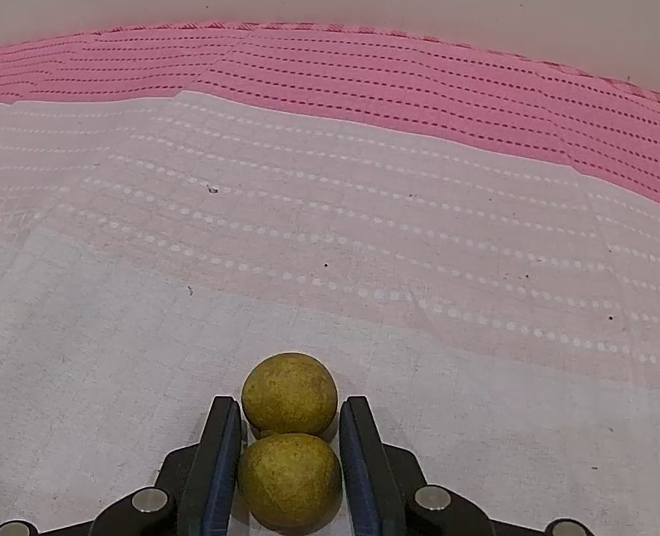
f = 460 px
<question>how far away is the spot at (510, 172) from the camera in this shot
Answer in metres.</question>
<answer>0.220 metres.</answer>
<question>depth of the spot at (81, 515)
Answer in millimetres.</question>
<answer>97 millimetres.</answer>
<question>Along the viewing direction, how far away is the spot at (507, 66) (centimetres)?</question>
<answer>30.5 centimetres.</answer>
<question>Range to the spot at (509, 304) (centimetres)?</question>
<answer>16.0 centimetres.</answer>
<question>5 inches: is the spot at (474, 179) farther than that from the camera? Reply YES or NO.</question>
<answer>YES.</answer>
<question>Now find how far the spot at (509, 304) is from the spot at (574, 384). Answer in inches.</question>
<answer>1.5 inches.</answer>
